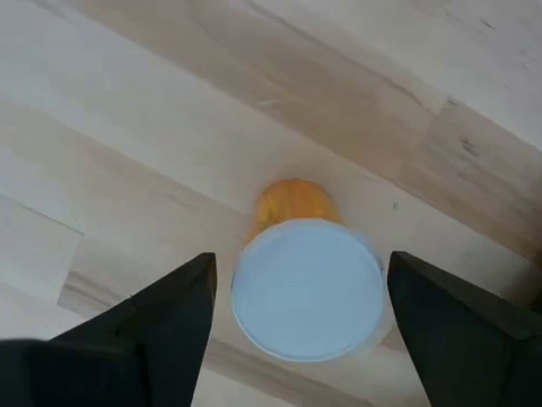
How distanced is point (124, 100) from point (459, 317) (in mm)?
140

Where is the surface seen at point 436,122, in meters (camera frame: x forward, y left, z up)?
(0.152, -0.069, 0.034)

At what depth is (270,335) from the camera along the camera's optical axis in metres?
0.11

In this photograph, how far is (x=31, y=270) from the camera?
17.5 cm

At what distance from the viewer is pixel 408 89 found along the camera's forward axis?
0.15m

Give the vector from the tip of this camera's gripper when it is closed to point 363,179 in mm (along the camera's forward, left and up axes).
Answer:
(51, -30, 30)

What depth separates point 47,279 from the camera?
17.7cm

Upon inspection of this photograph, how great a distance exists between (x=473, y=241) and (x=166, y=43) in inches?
6.31

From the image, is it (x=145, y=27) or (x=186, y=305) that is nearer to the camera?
(x=186, y=305)

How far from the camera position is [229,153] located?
156 millimetres

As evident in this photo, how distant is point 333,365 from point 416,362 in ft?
0.38

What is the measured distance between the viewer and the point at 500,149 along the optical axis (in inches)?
6.13

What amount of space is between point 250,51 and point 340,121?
0.150ft

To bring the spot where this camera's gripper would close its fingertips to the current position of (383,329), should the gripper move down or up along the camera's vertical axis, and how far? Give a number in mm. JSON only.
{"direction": "down", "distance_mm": 46}

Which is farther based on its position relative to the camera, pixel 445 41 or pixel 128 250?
pixel 128 250

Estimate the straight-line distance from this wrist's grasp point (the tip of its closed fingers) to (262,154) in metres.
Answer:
0.06

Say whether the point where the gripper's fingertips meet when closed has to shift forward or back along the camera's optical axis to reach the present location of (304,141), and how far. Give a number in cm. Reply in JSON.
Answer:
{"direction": "forward", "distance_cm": 4.5}

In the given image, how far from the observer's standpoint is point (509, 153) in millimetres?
156

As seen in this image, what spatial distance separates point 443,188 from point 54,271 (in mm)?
187

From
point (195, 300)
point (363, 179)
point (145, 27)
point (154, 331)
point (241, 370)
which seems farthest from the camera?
point (241, 370)

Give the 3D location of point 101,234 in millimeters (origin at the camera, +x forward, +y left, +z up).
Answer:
(169, 79, -14)

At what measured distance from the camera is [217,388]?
0.20 metres

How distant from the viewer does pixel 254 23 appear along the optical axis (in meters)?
0.14

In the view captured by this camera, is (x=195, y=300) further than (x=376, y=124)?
No

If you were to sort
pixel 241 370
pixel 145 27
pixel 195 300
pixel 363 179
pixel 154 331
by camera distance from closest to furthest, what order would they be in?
1. pixel 154 331
2. pixel 195 300
3. pixel 145 27
4. pixel 363 179
5. pixel 241 370

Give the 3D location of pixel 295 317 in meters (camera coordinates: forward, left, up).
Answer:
(0.104, -0.007, -0.033)

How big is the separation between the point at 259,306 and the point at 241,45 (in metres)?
0.10
